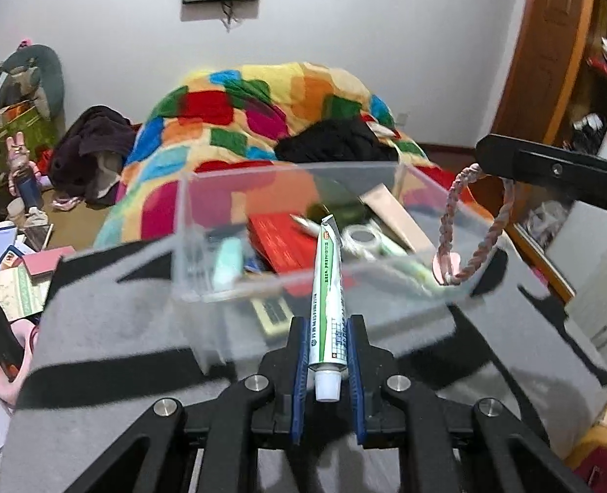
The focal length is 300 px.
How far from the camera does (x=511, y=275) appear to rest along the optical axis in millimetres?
294

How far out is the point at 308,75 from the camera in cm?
82.9

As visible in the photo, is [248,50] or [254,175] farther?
[248,50]

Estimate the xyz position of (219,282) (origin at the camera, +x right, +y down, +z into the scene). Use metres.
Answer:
(-0.070, 0.030, 0.240)

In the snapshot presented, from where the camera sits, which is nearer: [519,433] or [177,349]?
[519,433]

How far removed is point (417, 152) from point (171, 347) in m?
0.84

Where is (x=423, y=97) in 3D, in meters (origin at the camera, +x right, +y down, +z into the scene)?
(0.844, -1.081, 1.849)

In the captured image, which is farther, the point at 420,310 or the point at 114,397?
the point at 420,310

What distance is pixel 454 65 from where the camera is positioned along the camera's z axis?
1677mm

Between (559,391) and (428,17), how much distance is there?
2104 mm

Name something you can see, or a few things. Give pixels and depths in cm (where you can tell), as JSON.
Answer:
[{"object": "clear plastic bin", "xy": [280, 284]}, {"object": "red box", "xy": [282, 242], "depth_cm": 26.0}]

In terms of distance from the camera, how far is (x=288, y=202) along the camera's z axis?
31.2 centimetres

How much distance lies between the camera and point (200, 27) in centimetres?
122.3

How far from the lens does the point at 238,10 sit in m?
1.21

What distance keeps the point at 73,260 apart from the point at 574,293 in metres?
1.68

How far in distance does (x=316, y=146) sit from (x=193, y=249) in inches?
20.82

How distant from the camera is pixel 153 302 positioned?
22.8cm

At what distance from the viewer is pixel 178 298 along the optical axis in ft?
0.47
